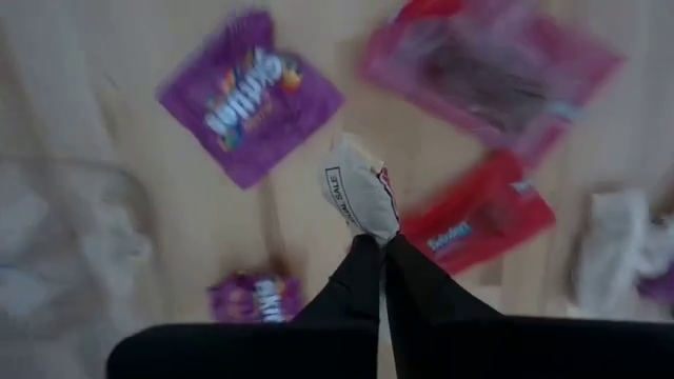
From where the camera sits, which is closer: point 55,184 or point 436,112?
point 436,112

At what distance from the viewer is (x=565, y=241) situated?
20.2cm

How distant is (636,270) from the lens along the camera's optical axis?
0.204 meters

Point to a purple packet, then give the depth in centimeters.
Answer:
[251,96], 18.4 centimeters

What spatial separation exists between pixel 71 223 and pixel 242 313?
0.418 feet

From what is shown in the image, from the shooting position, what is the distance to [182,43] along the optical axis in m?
0.181

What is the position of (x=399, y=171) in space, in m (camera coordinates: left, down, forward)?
(-0.035, -0.012, 0.195)

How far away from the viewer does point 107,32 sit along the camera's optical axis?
182 mm

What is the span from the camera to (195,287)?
0.772 feet

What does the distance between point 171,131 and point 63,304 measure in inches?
6.57

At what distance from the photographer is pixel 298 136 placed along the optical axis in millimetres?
191

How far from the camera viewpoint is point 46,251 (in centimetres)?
23.3

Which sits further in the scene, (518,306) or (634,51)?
(518,306)

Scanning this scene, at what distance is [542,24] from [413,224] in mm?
120

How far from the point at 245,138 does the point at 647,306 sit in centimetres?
26.4

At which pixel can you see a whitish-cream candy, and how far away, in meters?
(360, 197), 0.102 meters

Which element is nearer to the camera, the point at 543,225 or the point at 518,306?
the point at 543,225

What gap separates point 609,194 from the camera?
19.0cm

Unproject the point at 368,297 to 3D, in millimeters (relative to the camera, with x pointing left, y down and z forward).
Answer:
(-6, 21, 67)

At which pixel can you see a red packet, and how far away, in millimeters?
[479,222], 196 millimeters
